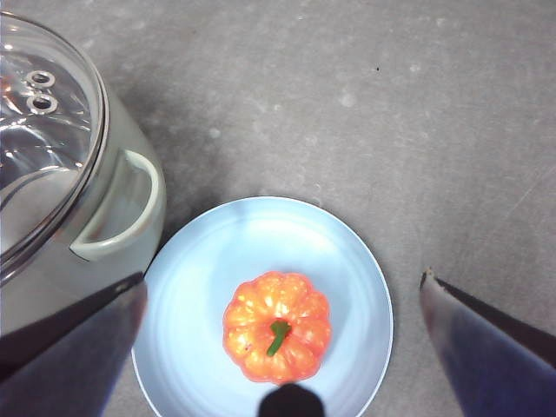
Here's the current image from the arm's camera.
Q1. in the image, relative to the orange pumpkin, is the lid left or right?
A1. left

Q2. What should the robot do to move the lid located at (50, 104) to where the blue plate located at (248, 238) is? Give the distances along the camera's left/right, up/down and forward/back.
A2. right: 15 cm, then down: 11 cm, then forward: 3 cm

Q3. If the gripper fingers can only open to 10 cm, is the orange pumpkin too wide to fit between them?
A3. nope

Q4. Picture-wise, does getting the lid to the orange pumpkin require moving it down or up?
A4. down

